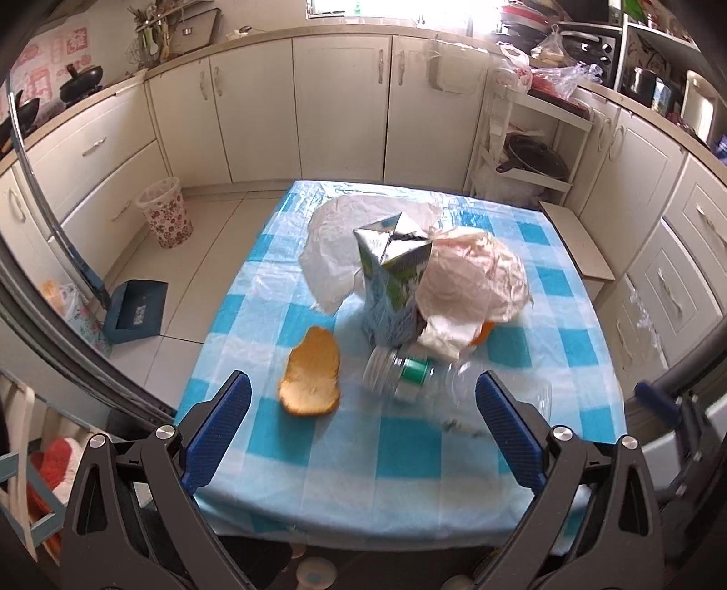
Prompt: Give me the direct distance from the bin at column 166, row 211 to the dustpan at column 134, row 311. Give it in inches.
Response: 16.1 inches or so.

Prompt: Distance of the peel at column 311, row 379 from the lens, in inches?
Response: That's 9.5 inches.

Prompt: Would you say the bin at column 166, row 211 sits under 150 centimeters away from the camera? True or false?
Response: true

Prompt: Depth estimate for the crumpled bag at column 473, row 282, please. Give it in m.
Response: It's about 0.227 meters away.

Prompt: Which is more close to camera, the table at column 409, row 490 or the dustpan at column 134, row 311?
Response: The table is nearer.

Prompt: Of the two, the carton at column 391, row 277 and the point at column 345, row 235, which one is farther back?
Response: My answer is the point at column 345, row 235.

